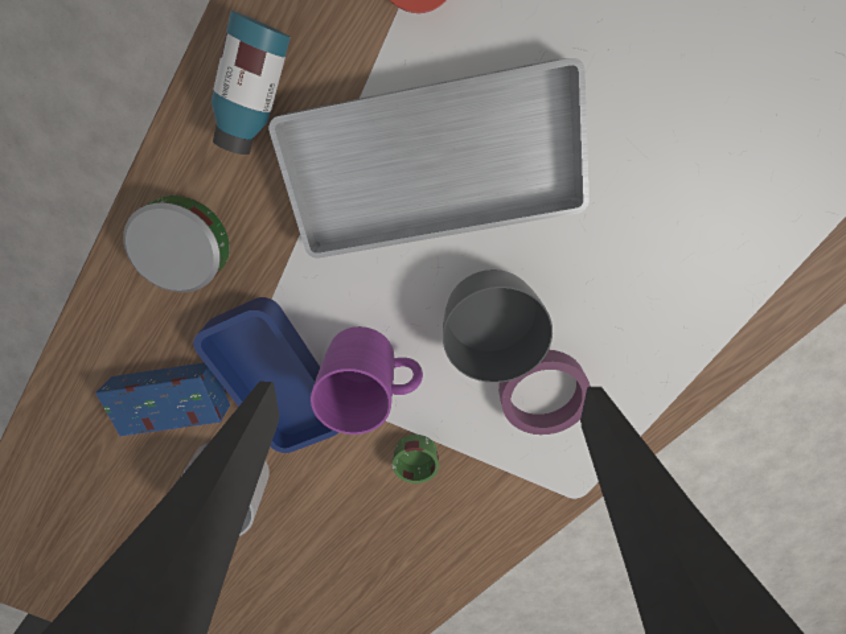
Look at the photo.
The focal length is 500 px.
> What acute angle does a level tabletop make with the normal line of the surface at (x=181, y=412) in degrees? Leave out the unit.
90
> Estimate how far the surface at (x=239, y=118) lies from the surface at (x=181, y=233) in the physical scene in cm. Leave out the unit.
11.8
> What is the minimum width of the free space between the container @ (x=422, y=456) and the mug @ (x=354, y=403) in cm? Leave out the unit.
8.1
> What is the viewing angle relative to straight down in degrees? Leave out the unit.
27
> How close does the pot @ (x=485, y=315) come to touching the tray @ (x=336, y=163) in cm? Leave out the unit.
4.7
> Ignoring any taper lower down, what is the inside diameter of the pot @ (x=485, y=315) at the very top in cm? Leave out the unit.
9.9
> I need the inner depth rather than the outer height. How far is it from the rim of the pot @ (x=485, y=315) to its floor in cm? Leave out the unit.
5.0
